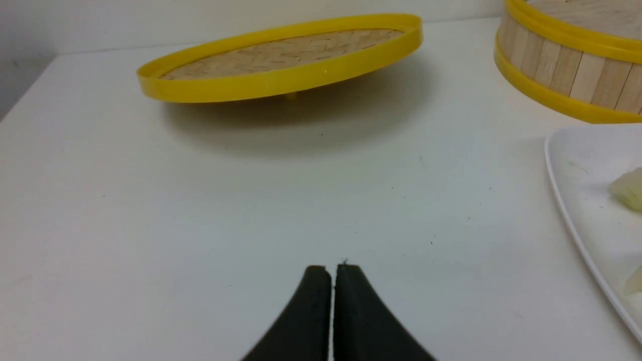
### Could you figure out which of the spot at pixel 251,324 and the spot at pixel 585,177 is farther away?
The spot at pixel 585,177 is further.

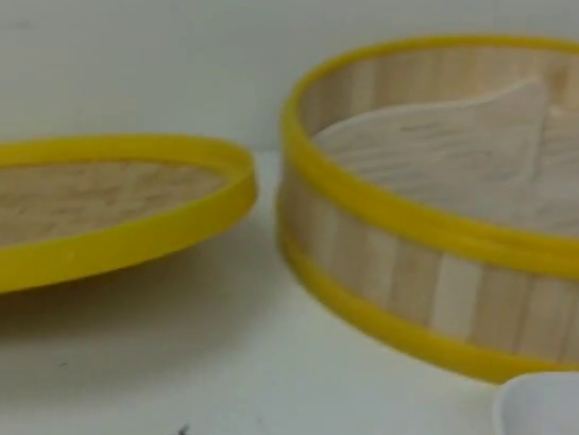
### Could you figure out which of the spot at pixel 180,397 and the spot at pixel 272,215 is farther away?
The spot at pixel 272,215 is further.

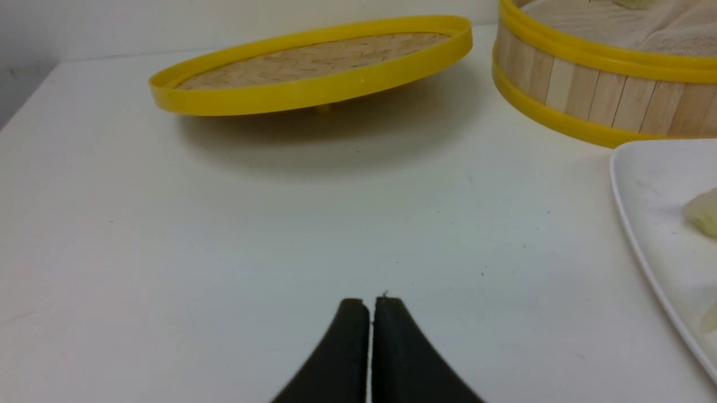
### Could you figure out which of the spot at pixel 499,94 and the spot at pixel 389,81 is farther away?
The spot at pixel 499,94 is further.

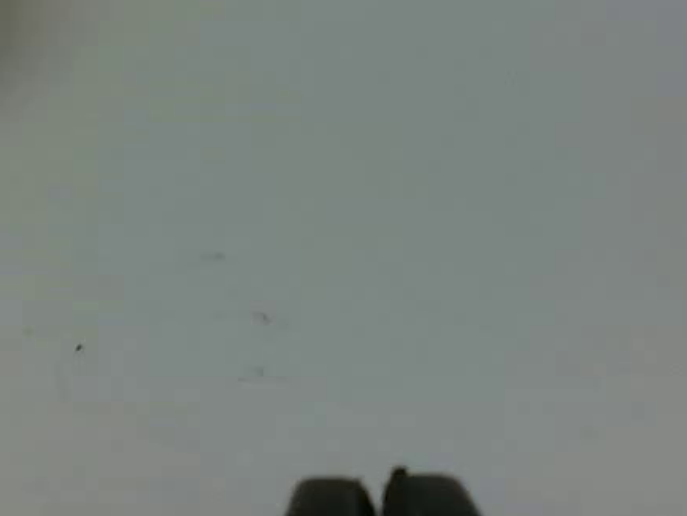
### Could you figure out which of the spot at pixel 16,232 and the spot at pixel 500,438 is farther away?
The spot at pixel 16,232 is further.

